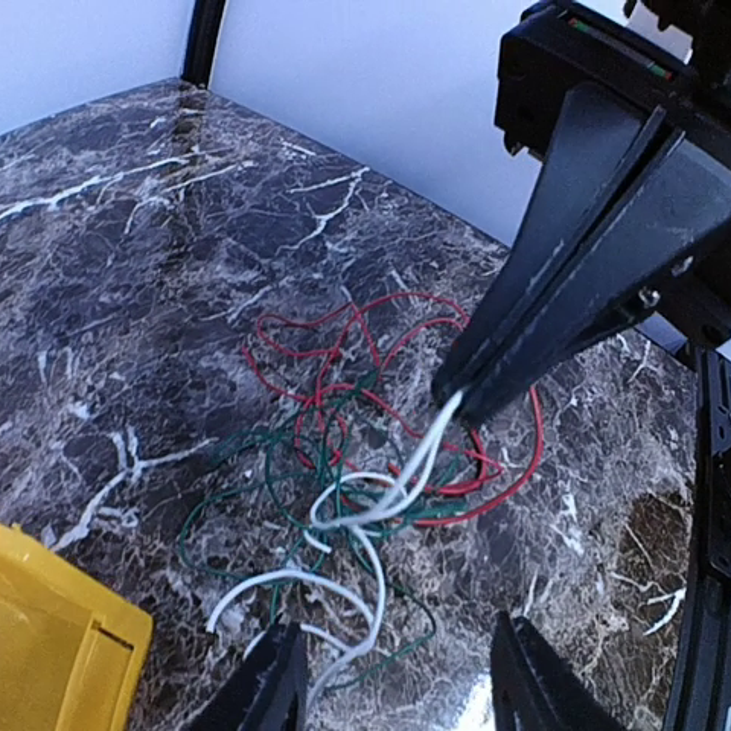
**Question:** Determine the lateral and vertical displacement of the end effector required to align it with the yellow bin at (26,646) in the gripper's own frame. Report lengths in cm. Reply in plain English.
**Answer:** Aligning the claw with the yellow bin in the gripper's frame takes 15.7 centimeters to the left and 8.9 centimeters down.

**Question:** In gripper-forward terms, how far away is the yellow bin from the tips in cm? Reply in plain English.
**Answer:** The remaining forward travel before the fingers are even with the yellow bin is 3.8 centimeters.

